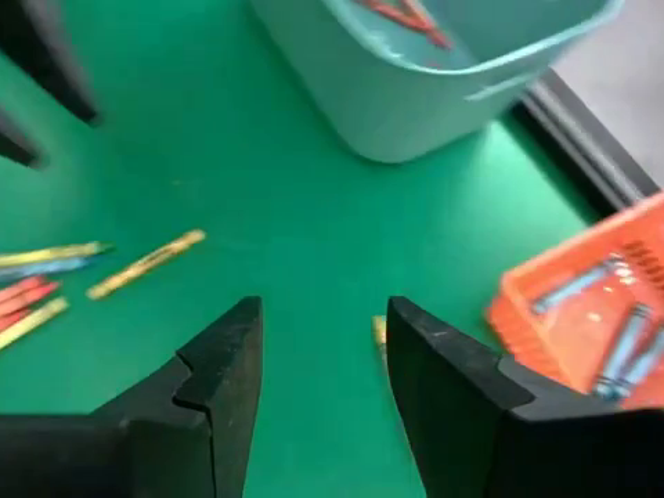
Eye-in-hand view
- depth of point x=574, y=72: 480 millimetres
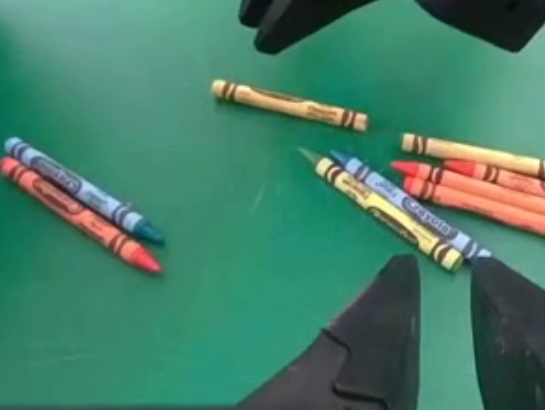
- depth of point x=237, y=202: 282 millimetres
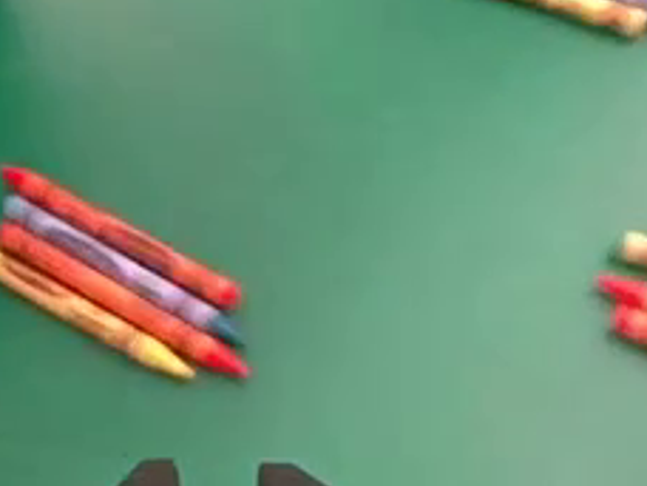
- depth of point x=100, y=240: 290 millimetres
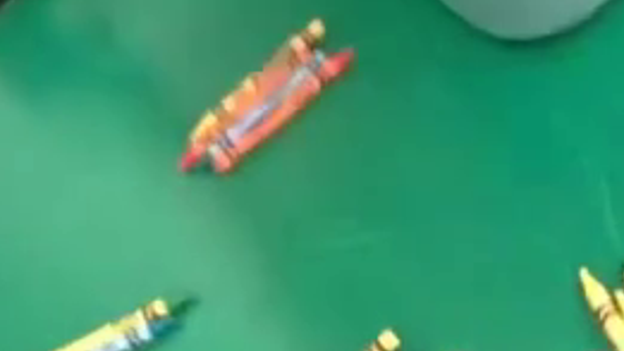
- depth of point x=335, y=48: 428 millimetres
